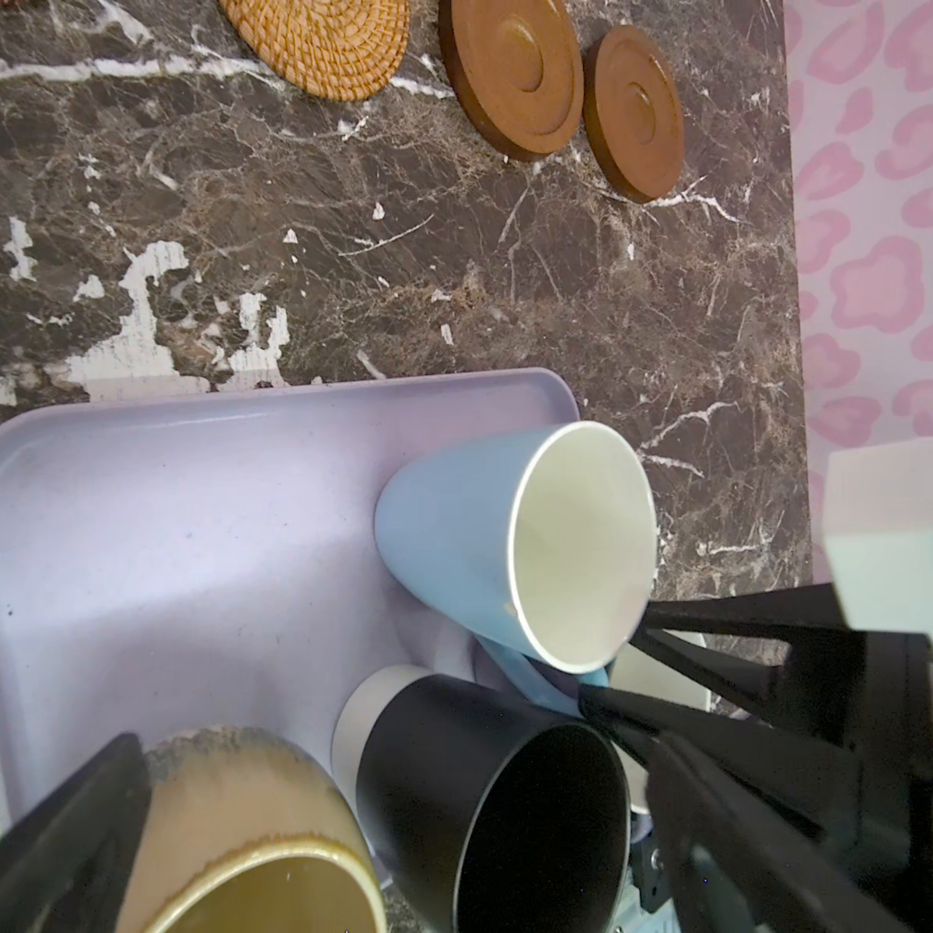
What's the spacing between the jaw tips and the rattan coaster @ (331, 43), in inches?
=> Distance is 11.2 in.
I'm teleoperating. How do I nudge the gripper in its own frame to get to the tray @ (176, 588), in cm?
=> In the end effector's own frame, reaching the tray @ (176, 588) takes a move of 8.4 cm left, 4.7 cm down and 10.6 cm forward.
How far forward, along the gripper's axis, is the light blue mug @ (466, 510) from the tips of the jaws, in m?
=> 0.100 m more.
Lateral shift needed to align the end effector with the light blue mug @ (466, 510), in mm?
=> For the light blue mug @ (466, 510): 29 mm right.
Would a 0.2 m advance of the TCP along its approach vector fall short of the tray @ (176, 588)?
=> no
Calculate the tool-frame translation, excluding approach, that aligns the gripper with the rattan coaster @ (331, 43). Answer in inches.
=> Aligning the claw with the rattan coaster @ (331, 43) in the tool frame takes 1.0 in left and 5.7 in up.
